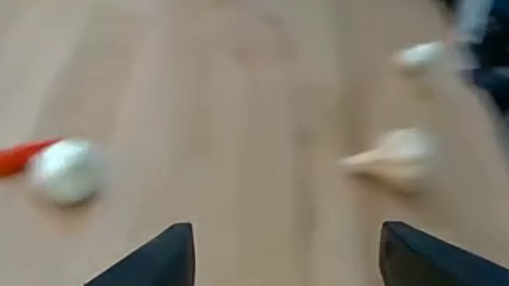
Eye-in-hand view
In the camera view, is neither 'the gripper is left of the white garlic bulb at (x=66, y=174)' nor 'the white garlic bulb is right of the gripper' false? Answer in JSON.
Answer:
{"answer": "no"}
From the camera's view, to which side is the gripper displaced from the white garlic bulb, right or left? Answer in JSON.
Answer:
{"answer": "right"}
